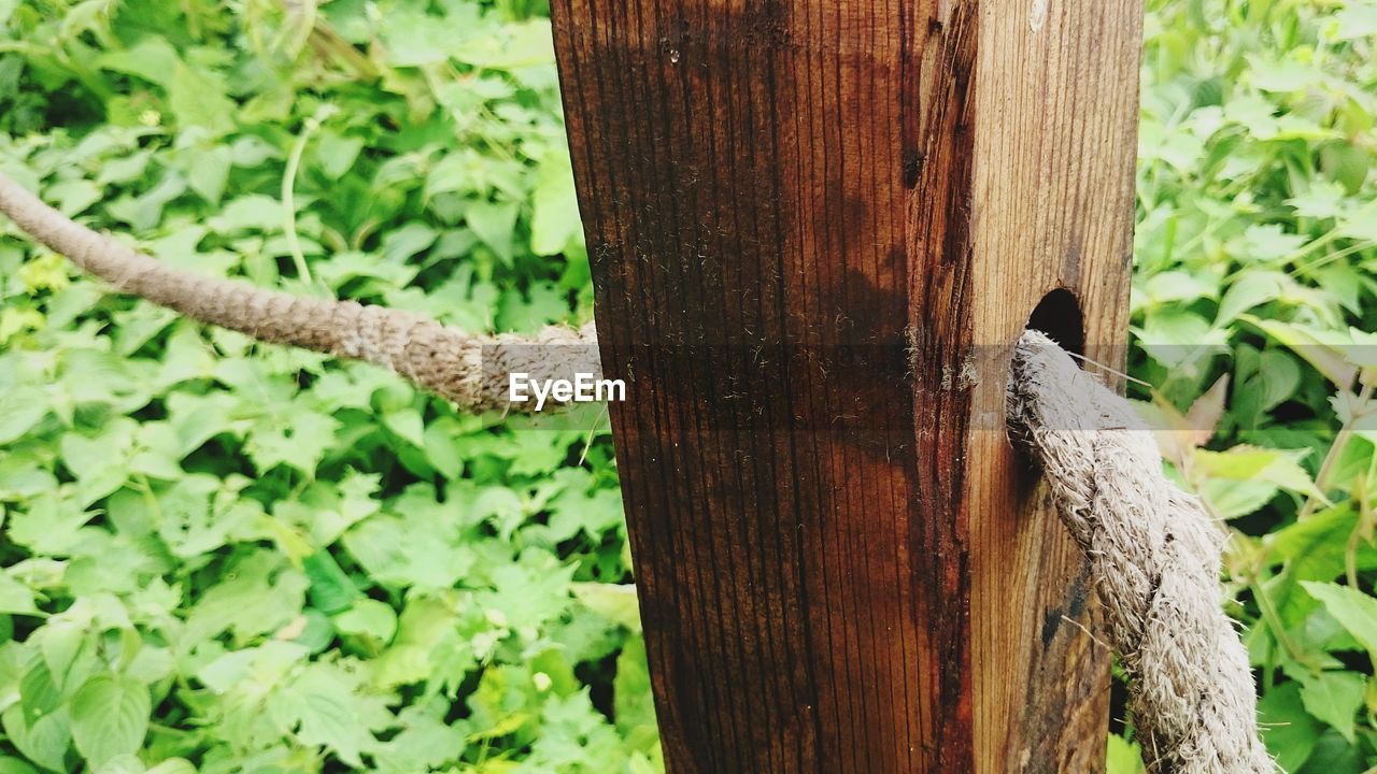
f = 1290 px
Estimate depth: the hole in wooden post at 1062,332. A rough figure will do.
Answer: 33 cm
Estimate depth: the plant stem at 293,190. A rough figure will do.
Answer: 79 cm
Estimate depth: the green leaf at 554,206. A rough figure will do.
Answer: 67 cm
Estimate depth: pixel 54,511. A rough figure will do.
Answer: 58 cm
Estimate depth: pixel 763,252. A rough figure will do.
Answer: 26 cm
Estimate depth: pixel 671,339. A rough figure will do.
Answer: 28 cm
